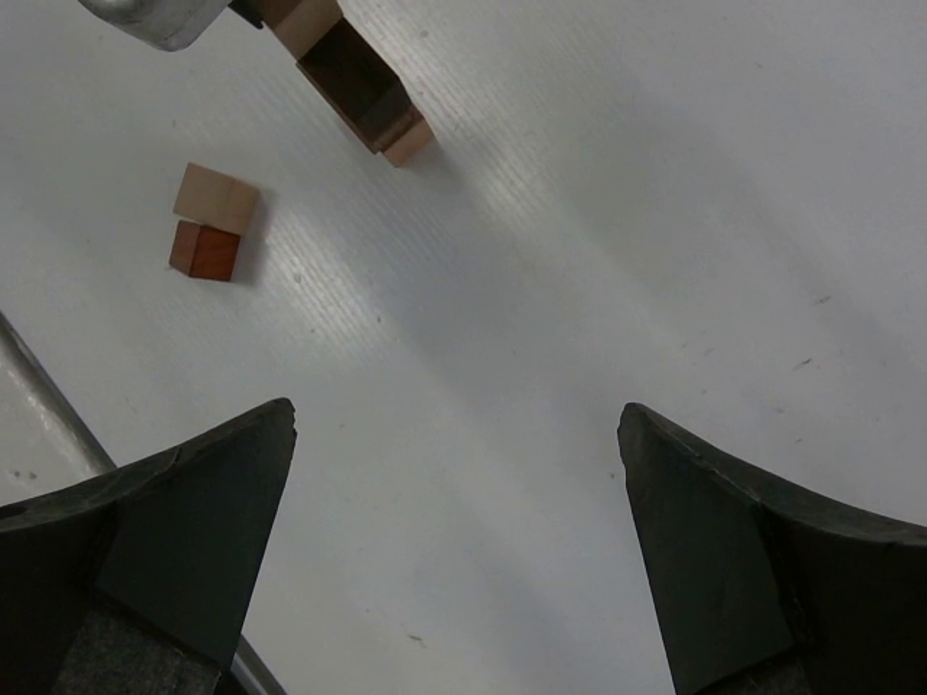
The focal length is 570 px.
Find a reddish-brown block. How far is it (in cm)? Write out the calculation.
Position in the image: (204, 252)
Edges: (198, 277), (210, 227)
Apparent size = sqrt((210 - 198)^2 + (277 - 227)^2) = 51 px
True size: about 2.8 cm
Depth = focal length * true size / apparent size = 570 * 2.8 / 51 = 31.3 cm
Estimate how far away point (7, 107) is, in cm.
35.7
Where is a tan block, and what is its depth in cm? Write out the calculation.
Position in the image: (213, 199)
Edges: (209, 224), (225, 176)
Apparent size = sqrt((225 - 209)^2 + (224 - 176)^2) = 51 px
True size: about 2.8 cm
Depth = focal length * true size / apparent size = 570 * 2.8 / 51 = 31.3 cm
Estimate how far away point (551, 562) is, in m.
0.333
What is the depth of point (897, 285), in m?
0.306
